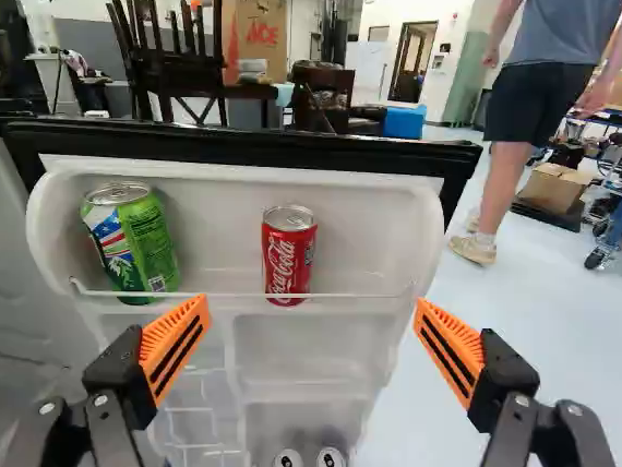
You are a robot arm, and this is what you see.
<question>camera to the surface at x=419, y=462 distance pls
(Unit: centimetres)</question>
<answer>67</answer>
<question>Figure out whether the surface at x=407, y=387 or the surface at x=386, y=214 is nearer the camera.</question>
<answer>surface at x=386, y=214</answer>
<question>The surface at x=242, y=56 and the surface at x=399, y=33: distance (centimetres)?</question>
<answer>488</answer>
<question>camera to the surface at x=311, y=322 distance pls
(Unit: centimetres)</question>
<answer>37</answer>
<question>Depth ordering question: the surface at x=548, y=194 in front of the surface at x=399, y=33 relative to the camera? Write 1 for yes and 0 for no.</question>
<answer>1</answer>
